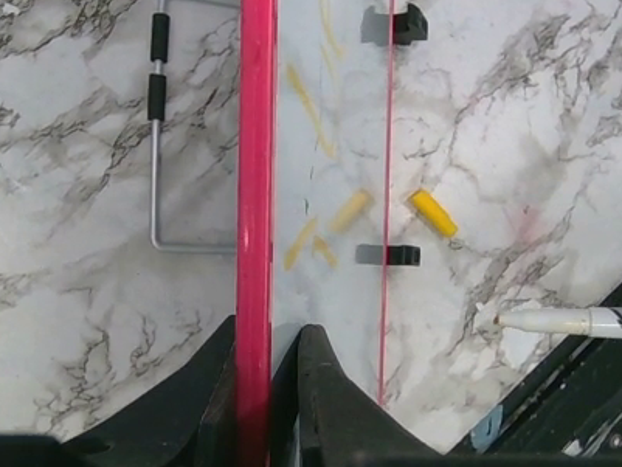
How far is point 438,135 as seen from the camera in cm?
43.6

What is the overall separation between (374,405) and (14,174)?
0.977ft

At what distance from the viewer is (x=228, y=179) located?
0.376 meters

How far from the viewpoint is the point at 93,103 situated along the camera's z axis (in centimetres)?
34.5

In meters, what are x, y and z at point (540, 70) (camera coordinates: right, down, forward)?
(0.175, -0.124, 0.472)

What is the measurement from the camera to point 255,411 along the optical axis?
4.03 inches

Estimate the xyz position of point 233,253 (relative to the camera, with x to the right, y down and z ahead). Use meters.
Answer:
(-0.048, 0.013, 0.377)

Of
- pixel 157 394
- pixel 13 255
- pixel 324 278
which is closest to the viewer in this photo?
pixel 157 394

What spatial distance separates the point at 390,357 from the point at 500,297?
0.336 feet

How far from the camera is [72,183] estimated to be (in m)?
0.340

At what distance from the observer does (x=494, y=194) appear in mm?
456

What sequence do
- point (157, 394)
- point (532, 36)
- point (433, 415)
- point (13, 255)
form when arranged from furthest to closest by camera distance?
point (532, 36) > point (433, 415) > point (13, 255) > point (157, 394)

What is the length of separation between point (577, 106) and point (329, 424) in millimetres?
471

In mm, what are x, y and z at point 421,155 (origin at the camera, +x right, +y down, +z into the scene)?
(77, -54, 431)

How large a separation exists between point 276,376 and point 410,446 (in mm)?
42

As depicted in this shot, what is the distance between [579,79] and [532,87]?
4.8 cm

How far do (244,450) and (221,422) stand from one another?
0.013 metres

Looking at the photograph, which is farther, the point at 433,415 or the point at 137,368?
the point at 433,415

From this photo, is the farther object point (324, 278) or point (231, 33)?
point (231, 33)

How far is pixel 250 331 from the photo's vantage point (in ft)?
0.345

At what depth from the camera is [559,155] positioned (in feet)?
1.575

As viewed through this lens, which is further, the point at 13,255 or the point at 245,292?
the point at 13,255

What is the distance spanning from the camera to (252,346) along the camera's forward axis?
0.105 meters
